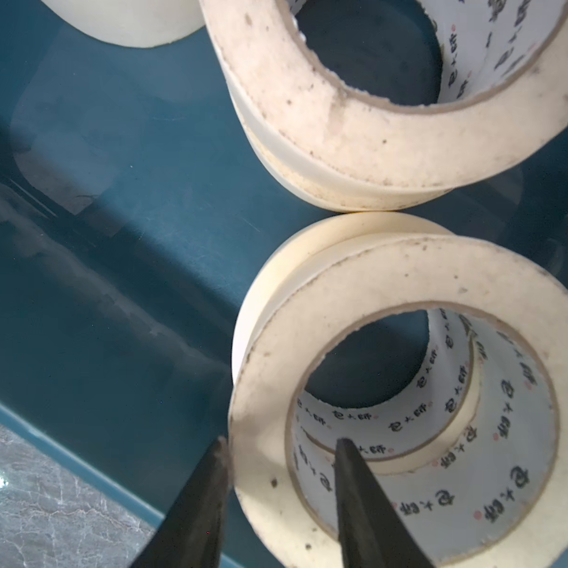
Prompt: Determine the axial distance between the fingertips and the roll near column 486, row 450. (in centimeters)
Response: 1.6 cm in the pointing direction.

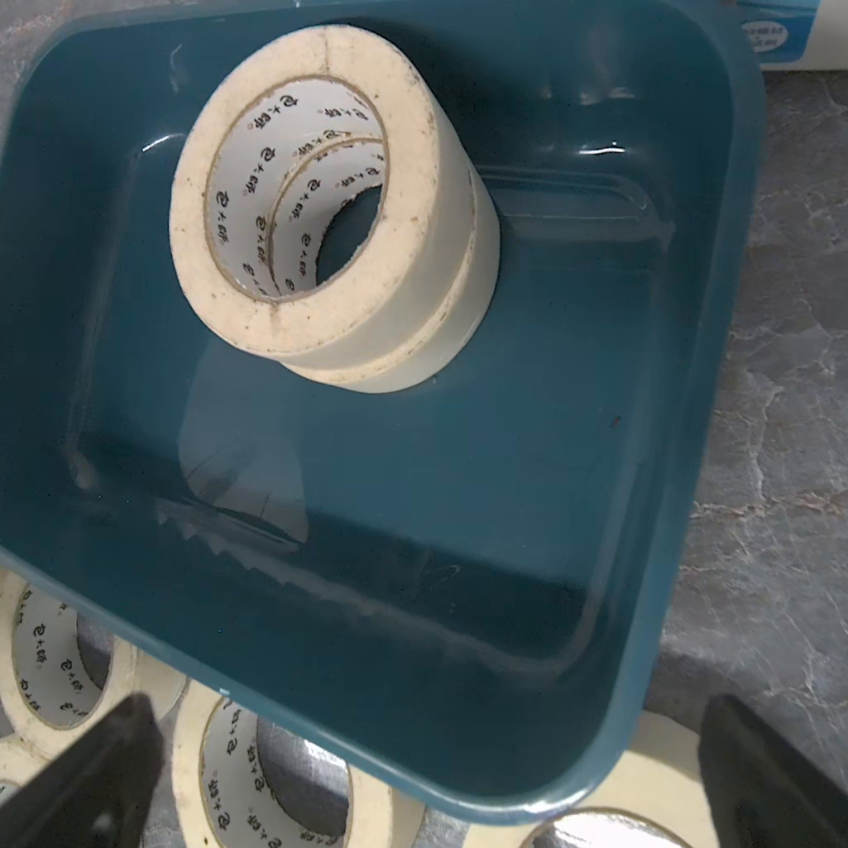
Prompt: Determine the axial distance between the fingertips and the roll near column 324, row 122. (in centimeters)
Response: 18.3 cm in the pointing direction.

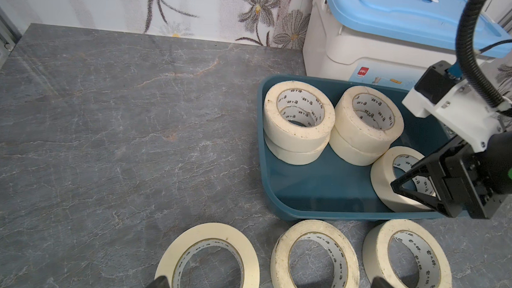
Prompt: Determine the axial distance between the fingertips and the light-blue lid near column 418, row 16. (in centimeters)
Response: 33.5 cm in the pointing direction.

